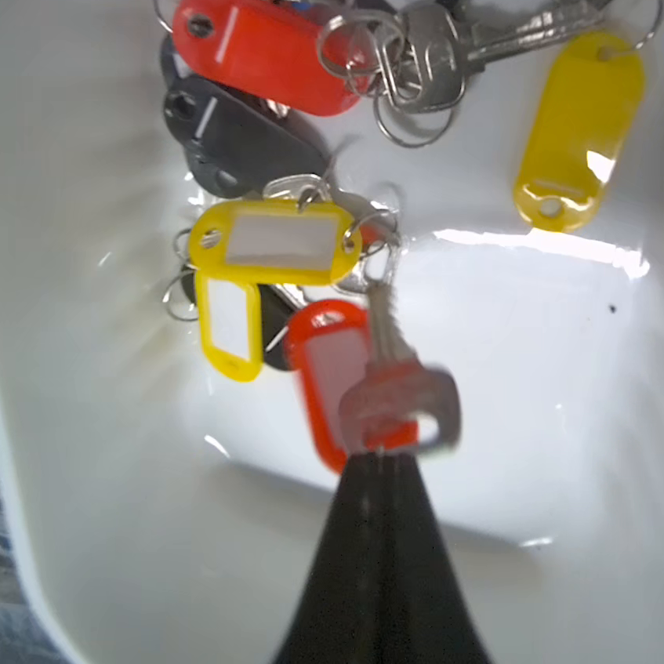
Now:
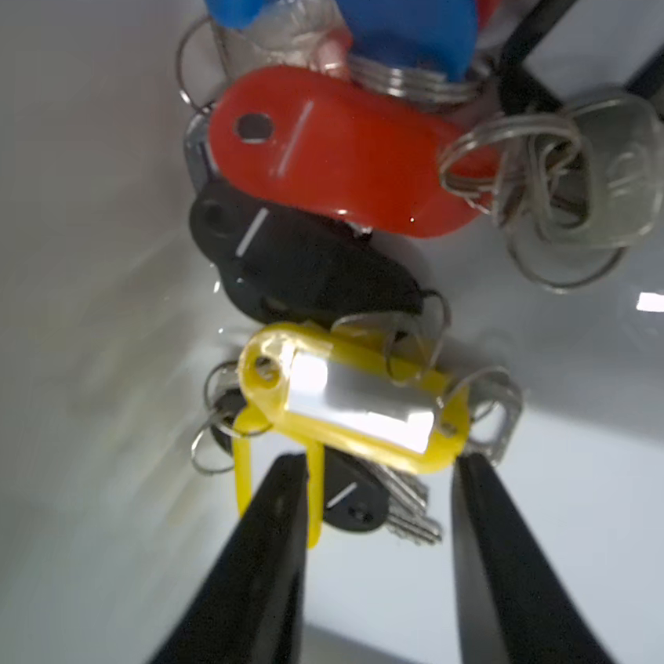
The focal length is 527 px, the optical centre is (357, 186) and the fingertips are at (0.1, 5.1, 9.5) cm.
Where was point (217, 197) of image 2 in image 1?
[181, 90]
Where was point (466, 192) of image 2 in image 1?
[342, 75]
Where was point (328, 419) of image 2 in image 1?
[259, 258]
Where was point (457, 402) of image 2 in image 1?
[355, 239]
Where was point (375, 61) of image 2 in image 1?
out of view
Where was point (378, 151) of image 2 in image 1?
[282, 45]
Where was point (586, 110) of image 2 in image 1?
[408, 14]
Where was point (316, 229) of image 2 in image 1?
[250, 112]
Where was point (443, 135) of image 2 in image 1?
[318, 28]
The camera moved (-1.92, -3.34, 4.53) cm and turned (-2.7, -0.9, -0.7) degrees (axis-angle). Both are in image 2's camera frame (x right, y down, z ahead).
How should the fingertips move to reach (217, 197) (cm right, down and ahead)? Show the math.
In image 1: (181, 90)
Lens distortion: small
With the camera's turn undone = (181, 90) rotated by (2.7, 0.9, 0.7) degrees = (190, 63)
Shift in y = 63 - 197 = -134 px
Pixels from centre = 63 - 186 = -123 px
Depth = (focal length · move down - pixels from centre · move ahead) / shift = (527 · (-3.34) - (-123) · 4.53) / (-134) = (-1760.18 - (-557.19)) / (-134) = -1202.99 / (-134) = 9.0 cm
Right of the camera = (x - centre x) · depth / focal length = (217 - 357) · 9.0 / 527 = -2.4 cm
Down from the camera = (y - centre y) · depth / focal length = (197 - 186) · 9.0 / 527 = 0.2 cm
Offset = (right, down, depth) - fingertips = (-2.4, 0.2, 9.0) - (0.1, 5.1, 9.5) = (-2.5, -4.9, -0.5) cm
Is that point where the fingertips would close? no
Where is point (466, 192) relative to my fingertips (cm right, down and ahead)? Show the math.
In image 1: (342, 75)
Lens distortion: small, but non-square pixels can throw off triangulation
Depth ≈ 8.5 cm
Right of the camera = (x - centre x) · depth / focal length = (466 - 357) · 8.5 / 527 = 1.8 cm
Down from the camera = (y - centre y) · depth / focal length = (192 - 186) · 8.5 / 527 = 0.1 cm
Offset = (right, down, depth) - fingertips = (1.8, 0.1, 8.5) - (0.1, 5.1, 9.5) = (1.7, -5.0, -1.0) cm
Is that point where the fingertips would close? no
